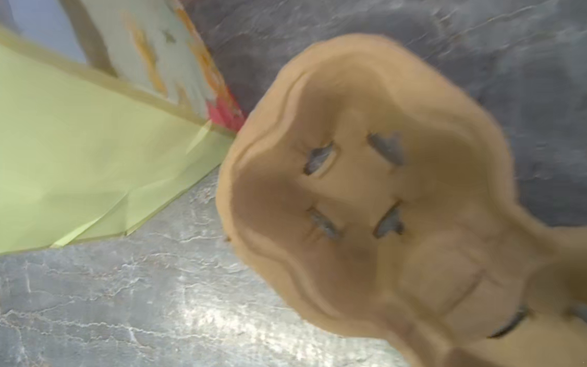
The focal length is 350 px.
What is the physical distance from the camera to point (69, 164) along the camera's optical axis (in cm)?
11.4

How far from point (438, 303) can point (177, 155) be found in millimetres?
127

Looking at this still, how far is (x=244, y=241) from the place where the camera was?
0.159 m

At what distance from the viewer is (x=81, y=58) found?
0.282 feet

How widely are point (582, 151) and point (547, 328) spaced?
75mm

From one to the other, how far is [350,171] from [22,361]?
0.926 ft

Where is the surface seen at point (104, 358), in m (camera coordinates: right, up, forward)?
(-0.132, -0.115, 0.228)

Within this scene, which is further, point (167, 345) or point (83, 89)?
point (167, 345)

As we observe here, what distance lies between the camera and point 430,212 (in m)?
0.162

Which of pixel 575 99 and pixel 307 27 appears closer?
pixel 575 99

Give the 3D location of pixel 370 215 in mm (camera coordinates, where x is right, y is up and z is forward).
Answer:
(39, -16, 186)

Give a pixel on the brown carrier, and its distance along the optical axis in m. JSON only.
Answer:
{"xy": [376, 199], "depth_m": 0.186}

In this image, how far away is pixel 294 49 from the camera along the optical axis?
0.663ft

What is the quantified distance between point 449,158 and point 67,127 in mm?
140

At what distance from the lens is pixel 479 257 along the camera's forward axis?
144 mm

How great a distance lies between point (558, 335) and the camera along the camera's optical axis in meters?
0.167

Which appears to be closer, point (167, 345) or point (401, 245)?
point (401, 245)

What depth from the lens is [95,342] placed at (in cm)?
23.1
